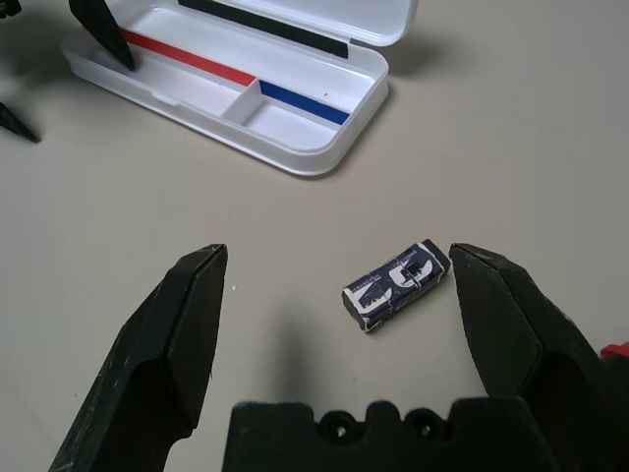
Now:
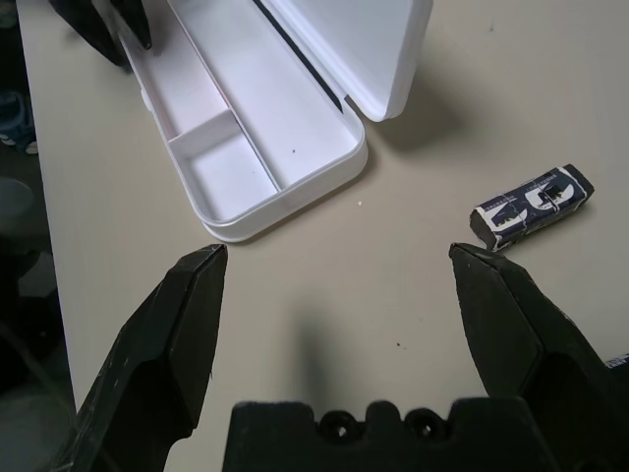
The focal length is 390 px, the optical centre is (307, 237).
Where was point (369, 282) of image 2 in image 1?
[240, 378]
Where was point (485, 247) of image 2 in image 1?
[357, 327]
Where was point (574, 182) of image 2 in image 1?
[431, 257]
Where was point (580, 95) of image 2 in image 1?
[434, 171]
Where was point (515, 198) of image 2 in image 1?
[379, 277]
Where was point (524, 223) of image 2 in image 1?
[389, 303]
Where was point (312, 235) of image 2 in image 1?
hidden
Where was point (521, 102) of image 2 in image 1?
[384, 178]
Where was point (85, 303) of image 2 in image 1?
out of view
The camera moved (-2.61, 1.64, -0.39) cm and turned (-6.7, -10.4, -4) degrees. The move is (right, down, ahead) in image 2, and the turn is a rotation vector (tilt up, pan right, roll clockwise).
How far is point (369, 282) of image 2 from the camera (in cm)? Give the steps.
Match in image 1: (240, 378)
Lens distortion: small
Corrected for the turn = (240, 378) rotated by (6.7, 10.4, 4) degrees = (305, 324)
Disparity in x = 305 - 369 = -64 px
Pixels from centre = 305 - 307 = -2 px
Depth = (focal length * move right - pixels from centre * move ahead) / disparity = (390 * (-2.61) - (-2) * (-0.39)) / (-64) = (-1017.9 - 0.78) / (-64) = -1018.68 / (-64) = 15.9 cm
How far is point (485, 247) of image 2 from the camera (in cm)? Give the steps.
Match in image 1: (357, 327)
Lens distortion: small
Corrected for the turn = (357, 327) rotated by (6.7, 10.4, 4) degrees = (425, 288)
Disparity in x = 425 - 485 = -60 px
Pixels from centre = 425 - 307 = 118 px
Depth = (focal length * move right - pixels from centre * move ahead) / disparity = (390 * (-2.61) - 118 * (-0.39)) / (-60) = (-1017.9 - (-46.02)) / (-60) = -971.88 / (-60) = 16.2 cm
